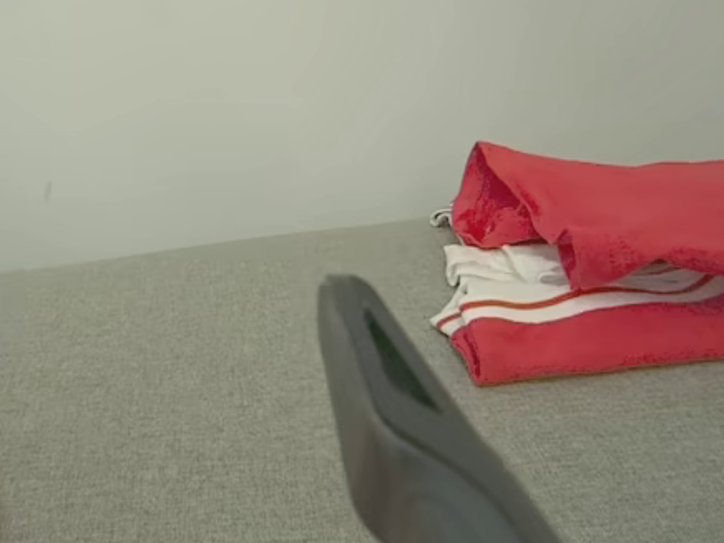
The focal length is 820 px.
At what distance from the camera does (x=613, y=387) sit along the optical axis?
1.104 ft

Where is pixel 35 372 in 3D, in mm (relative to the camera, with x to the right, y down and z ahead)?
(-147, 46, 351)

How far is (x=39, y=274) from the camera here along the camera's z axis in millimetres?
457

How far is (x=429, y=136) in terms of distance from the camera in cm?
64.9

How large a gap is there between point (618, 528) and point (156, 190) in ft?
1.483

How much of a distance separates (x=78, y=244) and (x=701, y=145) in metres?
0.488

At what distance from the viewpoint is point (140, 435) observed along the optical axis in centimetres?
30.9

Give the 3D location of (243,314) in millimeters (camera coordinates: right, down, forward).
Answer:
(-58, 21, 394)

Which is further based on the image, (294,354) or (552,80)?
(552,80)

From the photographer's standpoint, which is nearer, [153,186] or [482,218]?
[482,218]

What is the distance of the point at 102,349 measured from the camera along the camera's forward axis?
1.201ft

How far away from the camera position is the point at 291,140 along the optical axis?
632mm

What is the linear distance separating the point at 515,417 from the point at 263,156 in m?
0.368

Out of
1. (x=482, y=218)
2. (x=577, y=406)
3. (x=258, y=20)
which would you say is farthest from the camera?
(x=258, y=20)

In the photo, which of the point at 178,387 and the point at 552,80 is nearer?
the point at 178,387

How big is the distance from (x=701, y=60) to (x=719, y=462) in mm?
434

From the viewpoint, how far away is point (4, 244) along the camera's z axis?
0.626 meters

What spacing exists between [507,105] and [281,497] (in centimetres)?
43.9

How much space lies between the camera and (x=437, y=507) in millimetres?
79

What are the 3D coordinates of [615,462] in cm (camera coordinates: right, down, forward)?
(8.3, 6.5, 30.0)

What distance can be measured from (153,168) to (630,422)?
0.420 meters

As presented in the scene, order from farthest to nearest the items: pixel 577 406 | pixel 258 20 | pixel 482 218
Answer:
pixel 258 20, pixel 482 218, pixel 577 406

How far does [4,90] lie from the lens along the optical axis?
57.8 cm
